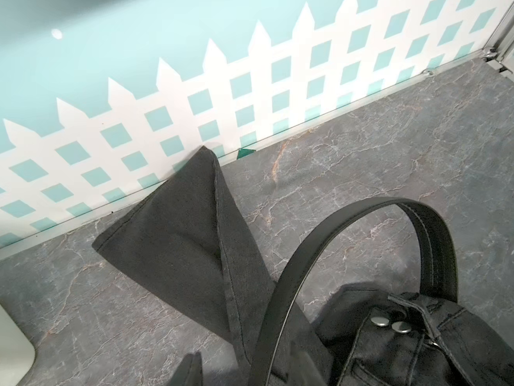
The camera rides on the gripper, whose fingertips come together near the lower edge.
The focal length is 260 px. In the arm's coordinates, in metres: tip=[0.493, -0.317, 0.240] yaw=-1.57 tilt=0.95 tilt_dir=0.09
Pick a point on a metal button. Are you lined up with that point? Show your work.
Metal button: pixel (402, 327)
Spot straight below the gripper: (262, 368)
Gap right in the image ≈ 0.135 m
Gap up in the image ≈ 0.032 m
Image right, in the arm's axes = (cos(yaw), sin(yaw)) = (cos(-1.57), sin(-1.57)) = (0.001, -1.000)
Image up, in the arm's axes = (-sin(yaw), cos(yaw)) = (1.000, 0.001)
Move = gap right × image right + gap up × image up = 0.135 × (0.001, -1.000) + 0.032 × (1.000, 0.001) = (0.032, -0.135) m
New position = tip + move = (0.493, -0.317) + (0.032, -0.135) = (0.525, -0.452) m
Length of the move = √(0.032² + (-0.135)²) = 0.139 m
Lined up (within 0.02 m)? 0.139 ≥ 0.02, so no
